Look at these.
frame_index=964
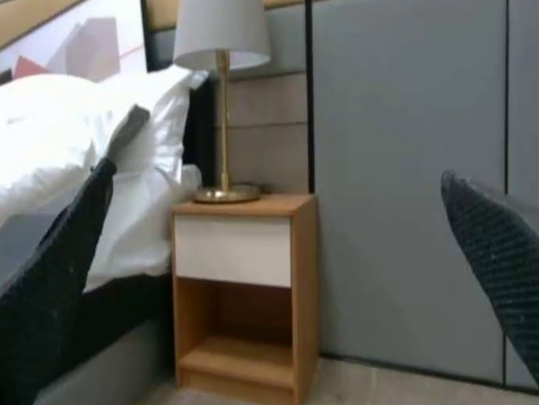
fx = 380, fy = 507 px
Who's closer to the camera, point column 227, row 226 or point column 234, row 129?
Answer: Point column 227, row 226.
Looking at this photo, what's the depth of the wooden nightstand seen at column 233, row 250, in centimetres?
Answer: 107.0 cm.
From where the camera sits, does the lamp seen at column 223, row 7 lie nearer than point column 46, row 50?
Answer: Yep.
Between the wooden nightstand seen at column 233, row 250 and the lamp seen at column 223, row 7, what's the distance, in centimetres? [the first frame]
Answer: 52.5 cm.
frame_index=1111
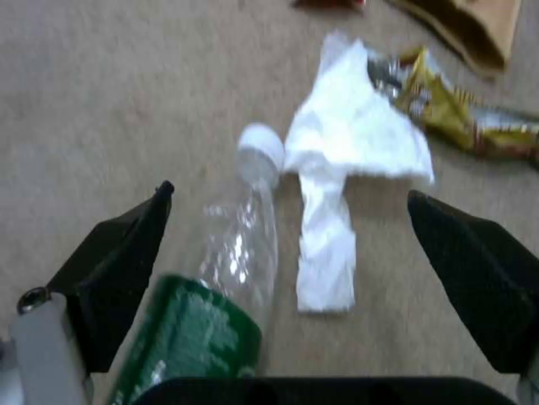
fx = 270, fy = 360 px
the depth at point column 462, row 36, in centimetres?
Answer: 29.2 cm.
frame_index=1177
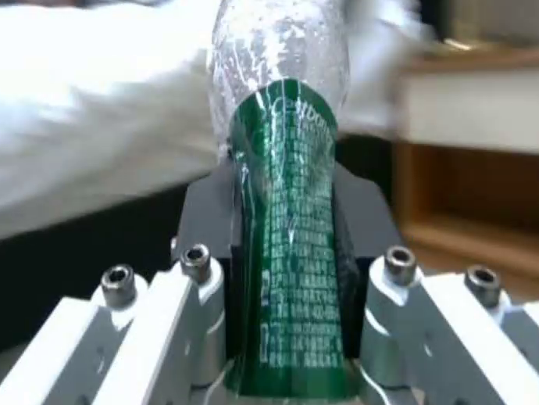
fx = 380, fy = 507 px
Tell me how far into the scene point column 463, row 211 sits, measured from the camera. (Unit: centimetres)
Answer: 125.0 cm.
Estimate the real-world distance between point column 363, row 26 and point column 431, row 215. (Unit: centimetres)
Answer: 52.2 cm.
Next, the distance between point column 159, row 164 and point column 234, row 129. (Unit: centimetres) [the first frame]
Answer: 32.5 cm.
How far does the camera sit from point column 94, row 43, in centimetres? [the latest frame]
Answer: 51.7 cm.
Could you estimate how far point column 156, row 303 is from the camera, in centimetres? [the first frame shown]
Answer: 118.6 cm.
